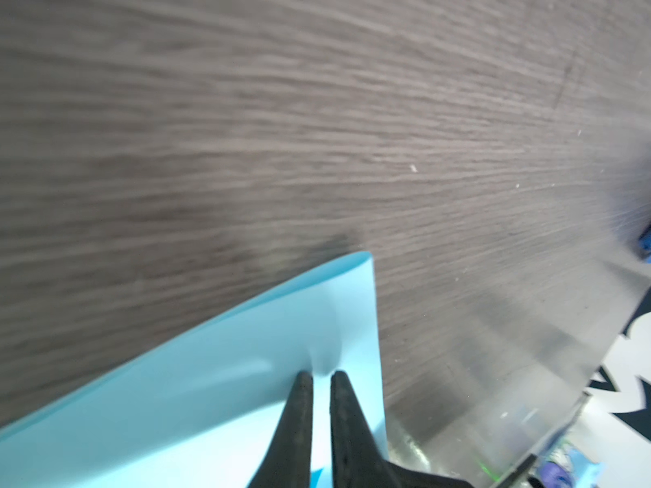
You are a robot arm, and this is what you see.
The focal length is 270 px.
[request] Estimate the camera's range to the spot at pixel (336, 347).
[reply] Maybe 98mm.
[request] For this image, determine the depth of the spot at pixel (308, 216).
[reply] Roughly 72mm from the viewpoint.
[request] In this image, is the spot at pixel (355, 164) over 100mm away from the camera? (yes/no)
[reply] No.
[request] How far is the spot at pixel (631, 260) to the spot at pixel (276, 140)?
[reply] Best guess: 421mm.
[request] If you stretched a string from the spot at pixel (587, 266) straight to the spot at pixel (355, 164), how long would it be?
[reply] Best guess: 254mm.
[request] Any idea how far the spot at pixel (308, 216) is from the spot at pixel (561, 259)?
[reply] They're about 199mm apart.
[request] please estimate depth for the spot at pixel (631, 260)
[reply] Roughly 303mm.
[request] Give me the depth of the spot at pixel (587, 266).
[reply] Roughly 224mm.
